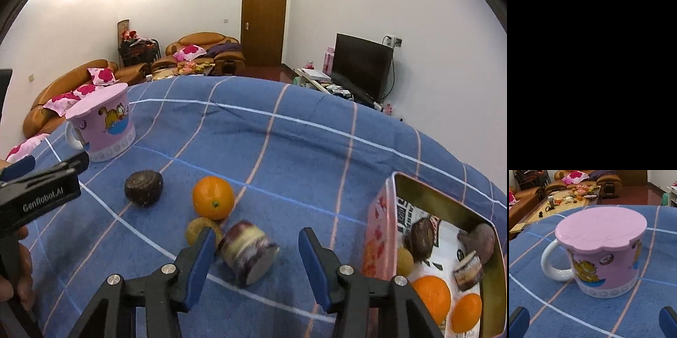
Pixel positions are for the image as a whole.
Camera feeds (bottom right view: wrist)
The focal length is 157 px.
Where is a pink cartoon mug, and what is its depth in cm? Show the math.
Location: (606, 267)
Edge pixels: (556, 238), (638, 260)
Apparent span = √((638 − 556)² + (260 − 238)²) = 85 px
True span ≈ 9.2 cm
Depth = focal length × true span / apparent span = 157 × 9.2 / 85 = 17.0 cm
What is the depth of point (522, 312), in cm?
9.2
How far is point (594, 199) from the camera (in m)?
1.658
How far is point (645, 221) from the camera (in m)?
0.162
